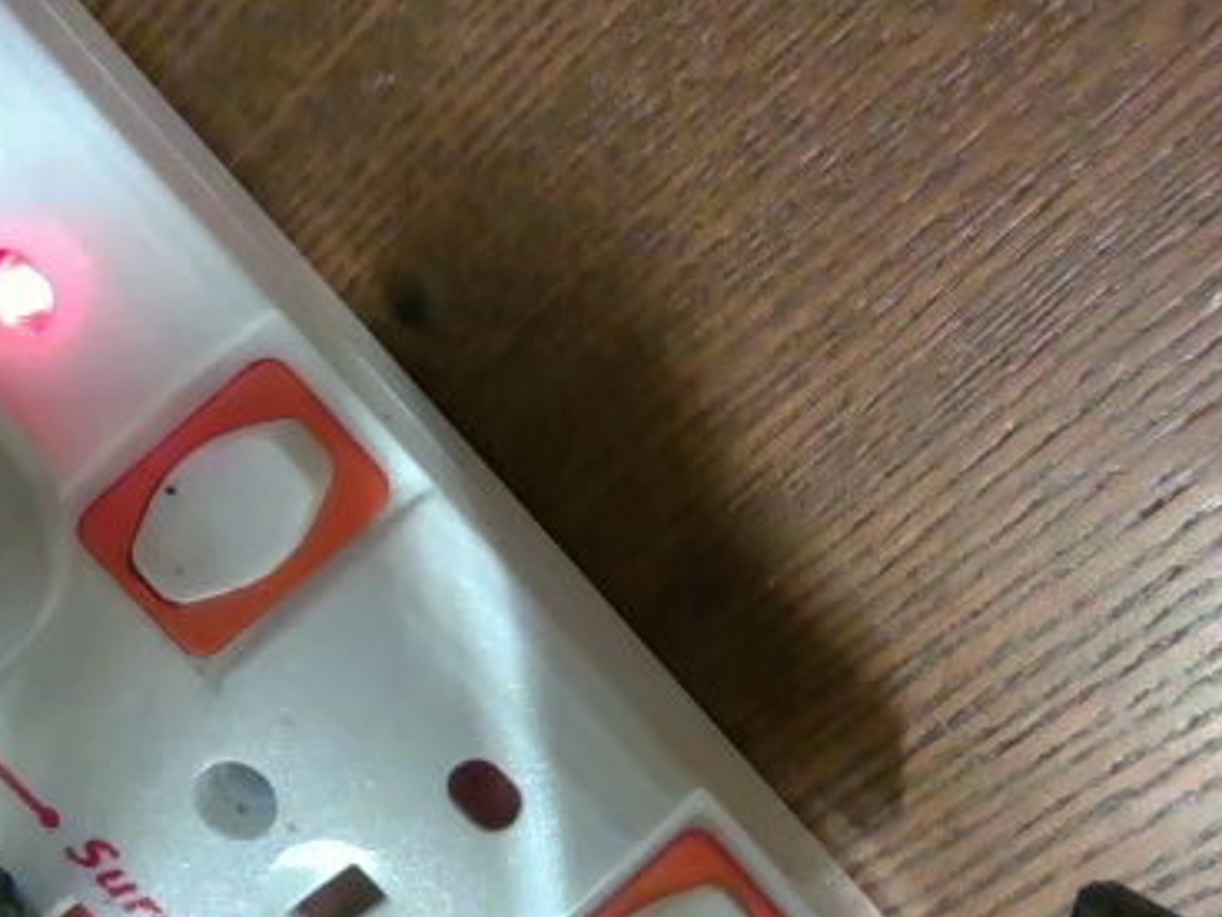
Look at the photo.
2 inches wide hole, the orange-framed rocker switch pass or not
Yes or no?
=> Yes.
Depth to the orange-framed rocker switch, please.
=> 3.4 inches from the camera.
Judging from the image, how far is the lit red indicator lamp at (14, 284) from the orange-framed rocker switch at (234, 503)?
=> roughly 0.9 inches
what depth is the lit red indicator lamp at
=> About 3.3 inches from the camera.
